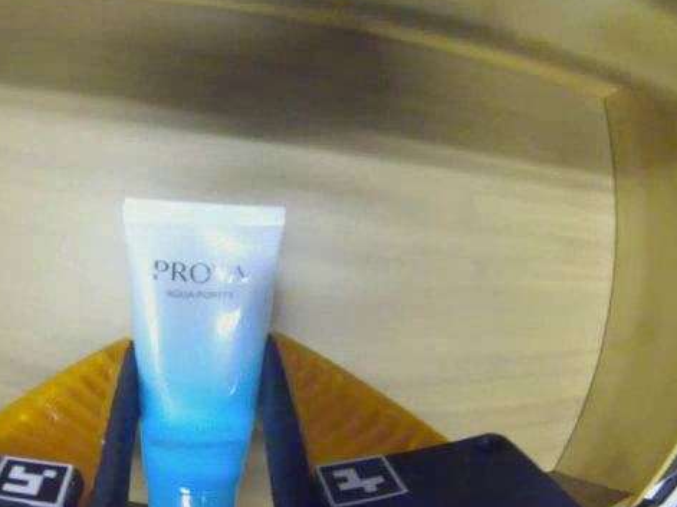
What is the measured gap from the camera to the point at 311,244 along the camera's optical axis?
0.741 ft

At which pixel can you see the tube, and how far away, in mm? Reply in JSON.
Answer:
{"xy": [199, 356], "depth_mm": 129}

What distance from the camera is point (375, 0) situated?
4.60 inches

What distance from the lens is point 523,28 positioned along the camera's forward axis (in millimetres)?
131

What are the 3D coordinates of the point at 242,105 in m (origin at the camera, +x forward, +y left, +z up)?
(0.224, 0.048, 0.087)

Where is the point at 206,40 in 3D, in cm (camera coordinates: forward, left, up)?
(22.1, 6.9, 13.4)

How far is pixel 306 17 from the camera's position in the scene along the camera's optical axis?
117 millimetres

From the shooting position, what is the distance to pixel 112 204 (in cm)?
20.2

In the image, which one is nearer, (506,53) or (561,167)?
(506,53)

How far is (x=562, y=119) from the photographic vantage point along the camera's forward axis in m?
0.284

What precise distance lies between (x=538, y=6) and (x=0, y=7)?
0.293 metres

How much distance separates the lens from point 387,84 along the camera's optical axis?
0.248m

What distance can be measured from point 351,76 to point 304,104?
0.118 ft

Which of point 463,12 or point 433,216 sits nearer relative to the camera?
point 463,12

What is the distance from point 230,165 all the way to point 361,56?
0.358 ft

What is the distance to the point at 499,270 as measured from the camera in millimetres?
255

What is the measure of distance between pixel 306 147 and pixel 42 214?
0.459 feet
